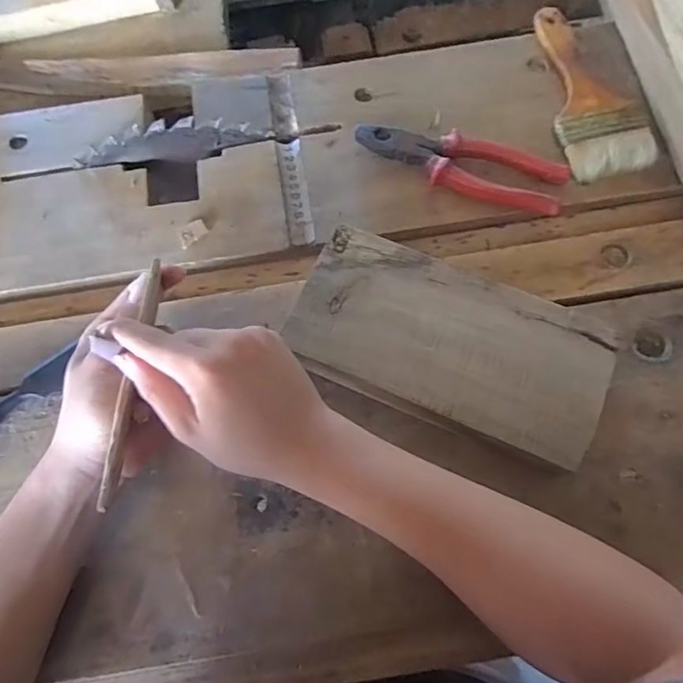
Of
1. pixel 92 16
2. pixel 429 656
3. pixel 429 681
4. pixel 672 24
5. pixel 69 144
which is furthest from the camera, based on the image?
pixel 92 16

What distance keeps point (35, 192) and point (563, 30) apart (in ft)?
1.67

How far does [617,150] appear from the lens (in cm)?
43.8

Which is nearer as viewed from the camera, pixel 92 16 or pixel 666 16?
pixel 666 16

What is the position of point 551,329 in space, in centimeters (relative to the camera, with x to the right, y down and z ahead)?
(14.6, -0.7, 35.9)

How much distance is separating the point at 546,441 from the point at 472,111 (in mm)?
309

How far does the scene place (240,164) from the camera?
46.2 centimetres

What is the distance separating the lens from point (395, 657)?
1.088ft

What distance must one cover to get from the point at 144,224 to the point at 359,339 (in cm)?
22.6

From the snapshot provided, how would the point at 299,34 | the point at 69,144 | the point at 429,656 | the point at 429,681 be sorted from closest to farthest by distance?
1. the point at 429,656
2. the point at 429,681
3. the point at 69,144
4. the point at 299,34

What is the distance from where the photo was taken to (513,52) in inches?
19.68

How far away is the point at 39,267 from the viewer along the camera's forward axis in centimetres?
44.2

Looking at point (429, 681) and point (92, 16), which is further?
point (92, 16)

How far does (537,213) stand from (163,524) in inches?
14.82

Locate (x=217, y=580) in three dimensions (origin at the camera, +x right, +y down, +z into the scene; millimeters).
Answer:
(-84, 163, 338)

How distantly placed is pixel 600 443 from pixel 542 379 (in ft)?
0.24

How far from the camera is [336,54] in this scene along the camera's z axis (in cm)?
64.4

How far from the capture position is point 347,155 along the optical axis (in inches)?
18.14

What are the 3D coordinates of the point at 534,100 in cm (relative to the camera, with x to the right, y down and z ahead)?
(17.4, -21.6, 47.2)

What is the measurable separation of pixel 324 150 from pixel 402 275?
163mm

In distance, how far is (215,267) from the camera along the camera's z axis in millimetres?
436

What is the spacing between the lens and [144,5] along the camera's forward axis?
59.2 cm
